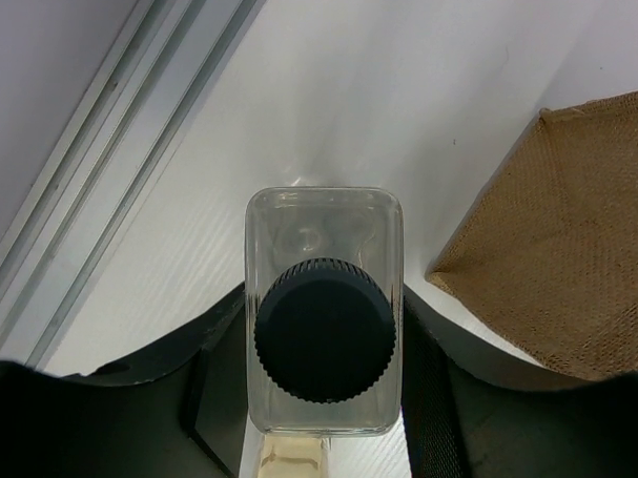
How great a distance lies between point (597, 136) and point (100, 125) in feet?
1.031

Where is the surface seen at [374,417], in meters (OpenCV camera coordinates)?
(0.017, 0.054, 0.124)

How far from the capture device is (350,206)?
111 mm

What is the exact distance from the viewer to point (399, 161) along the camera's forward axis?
0.923 ft

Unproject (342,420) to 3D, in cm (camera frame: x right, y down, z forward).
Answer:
(0.7, 5.5, 12.4)

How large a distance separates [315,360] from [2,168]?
298 mm

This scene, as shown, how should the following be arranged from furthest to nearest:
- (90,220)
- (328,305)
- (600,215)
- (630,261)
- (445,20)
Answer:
(90,220), (445,20), (600,215), (630,261), (328,305)

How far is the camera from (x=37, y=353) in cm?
30.7

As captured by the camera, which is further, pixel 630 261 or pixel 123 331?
pixel 123 331

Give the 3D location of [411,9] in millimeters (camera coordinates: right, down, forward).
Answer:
(62, -153, 271)

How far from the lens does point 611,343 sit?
148mm

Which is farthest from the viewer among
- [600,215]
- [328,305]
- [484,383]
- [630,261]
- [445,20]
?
[445,20]

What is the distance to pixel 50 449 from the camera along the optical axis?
0.045 m

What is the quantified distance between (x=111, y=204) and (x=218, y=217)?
79 millimetres

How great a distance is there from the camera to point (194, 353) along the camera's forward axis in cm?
8.4

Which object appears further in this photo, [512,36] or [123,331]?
[123,331]

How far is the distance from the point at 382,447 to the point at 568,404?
293 millimetres

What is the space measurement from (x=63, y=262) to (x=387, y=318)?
288mm

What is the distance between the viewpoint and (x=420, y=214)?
285 millimetres

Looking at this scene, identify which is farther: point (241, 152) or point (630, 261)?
point (241, 152)

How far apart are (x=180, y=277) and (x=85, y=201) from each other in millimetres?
90

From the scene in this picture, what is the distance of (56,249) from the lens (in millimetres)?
301

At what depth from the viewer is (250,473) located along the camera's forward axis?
0.305 m
